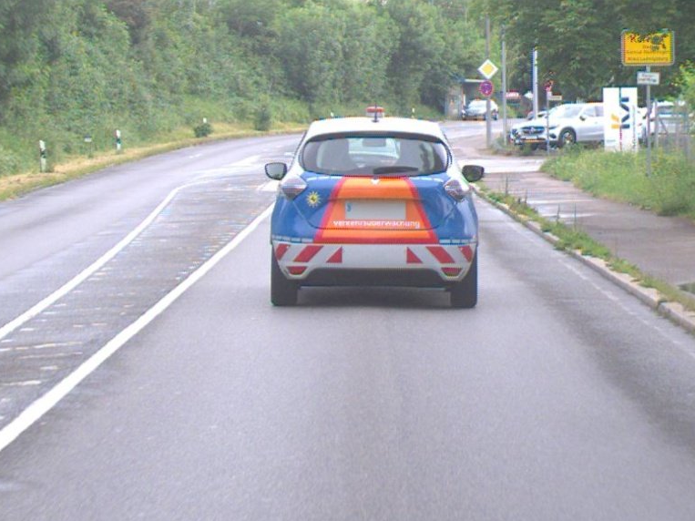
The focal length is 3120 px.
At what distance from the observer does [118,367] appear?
61.4ft

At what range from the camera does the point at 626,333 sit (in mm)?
22055

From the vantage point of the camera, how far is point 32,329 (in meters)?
22.4

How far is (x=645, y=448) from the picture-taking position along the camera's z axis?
48.3 ft

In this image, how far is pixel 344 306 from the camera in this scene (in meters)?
24.7

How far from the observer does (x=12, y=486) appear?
42.3 ft

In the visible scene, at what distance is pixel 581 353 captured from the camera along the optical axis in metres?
20.3

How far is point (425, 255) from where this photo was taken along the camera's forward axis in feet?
80.1

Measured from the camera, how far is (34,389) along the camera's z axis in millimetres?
17197
